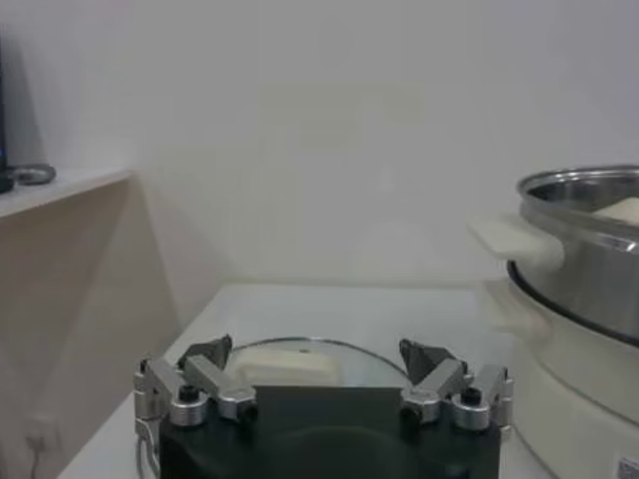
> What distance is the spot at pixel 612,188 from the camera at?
I'd estimate 43.1cm.
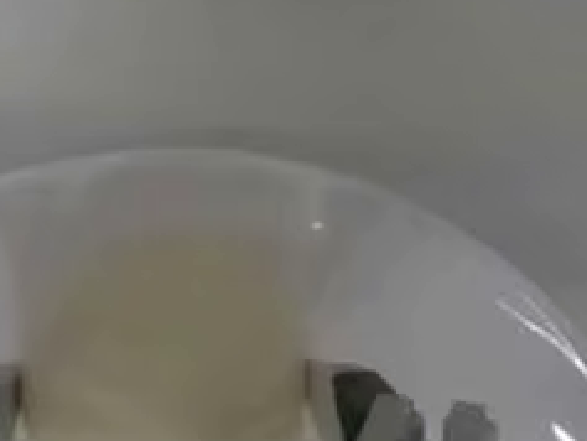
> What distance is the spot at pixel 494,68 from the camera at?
I'd estimate 27.4cm.
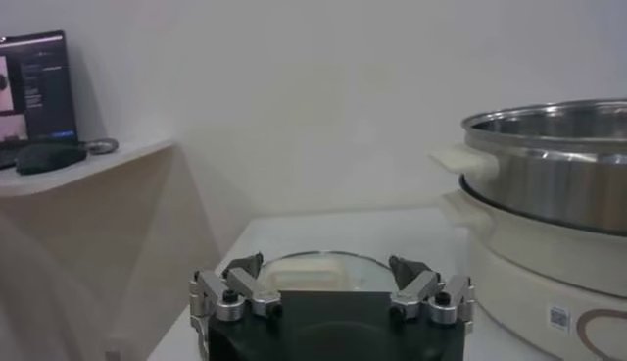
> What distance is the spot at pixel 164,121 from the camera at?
I'd estimate 74.5cm.
